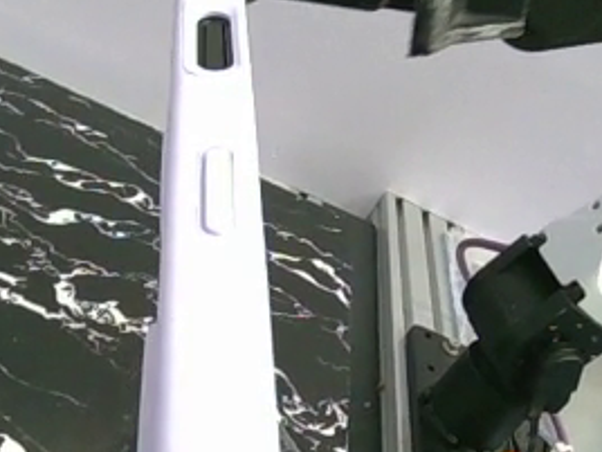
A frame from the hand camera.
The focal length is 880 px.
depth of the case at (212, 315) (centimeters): 9.1
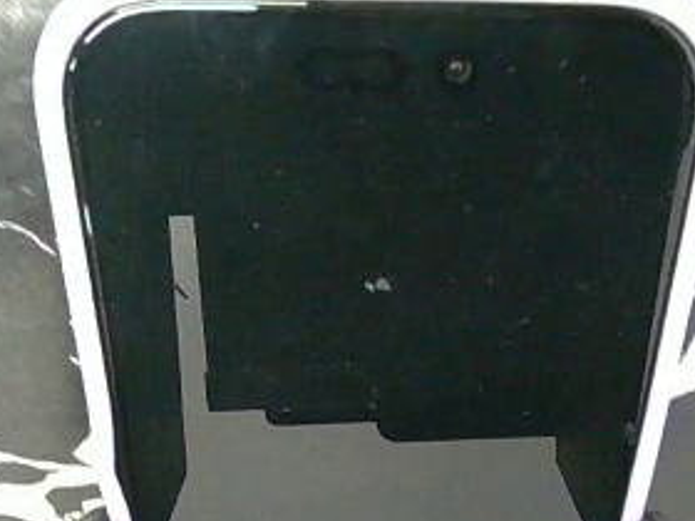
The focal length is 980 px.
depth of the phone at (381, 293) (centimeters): 11.7
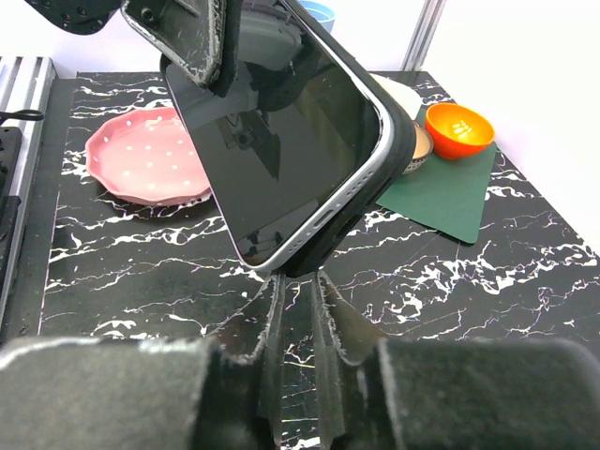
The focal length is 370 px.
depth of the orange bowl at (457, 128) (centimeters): 61.7
